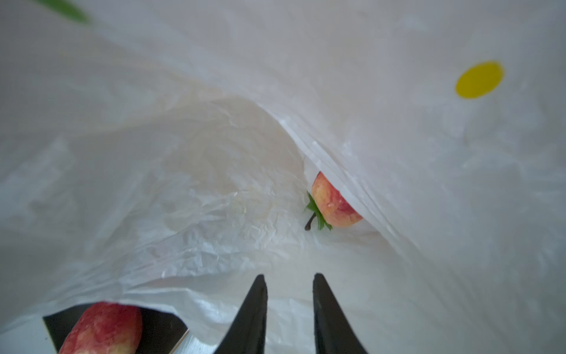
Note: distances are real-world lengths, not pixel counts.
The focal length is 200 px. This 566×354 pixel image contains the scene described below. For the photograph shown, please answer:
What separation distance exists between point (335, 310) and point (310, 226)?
13.4 cm

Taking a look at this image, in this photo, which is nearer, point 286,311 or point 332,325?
point 332,325

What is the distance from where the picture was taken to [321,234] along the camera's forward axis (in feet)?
0.662

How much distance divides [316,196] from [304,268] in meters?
0.073

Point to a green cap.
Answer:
(319, 216)

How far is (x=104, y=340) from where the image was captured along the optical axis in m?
0.160

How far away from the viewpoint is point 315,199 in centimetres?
17.8

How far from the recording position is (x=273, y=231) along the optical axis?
210 mm

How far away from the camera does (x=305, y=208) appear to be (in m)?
0.208

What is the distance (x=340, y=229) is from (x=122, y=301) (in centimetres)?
21.6

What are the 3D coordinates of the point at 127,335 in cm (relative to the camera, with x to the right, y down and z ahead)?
(-13.9, 13.2, 17.0)

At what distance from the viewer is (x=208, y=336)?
7.12 inches

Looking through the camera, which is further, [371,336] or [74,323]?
[74,323]

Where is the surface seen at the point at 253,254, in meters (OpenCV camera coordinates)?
(-0.037, 0.080, 0.205)

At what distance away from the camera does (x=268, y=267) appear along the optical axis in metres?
0.201

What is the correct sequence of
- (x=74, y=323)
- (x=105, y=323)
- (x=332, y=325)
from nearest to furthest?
(x=332, y=325), (x=105, y=323), (x=74, y=323)

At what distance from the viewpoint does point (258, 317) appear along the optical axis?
70 mm

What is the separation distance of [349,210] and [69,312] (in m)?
0.301
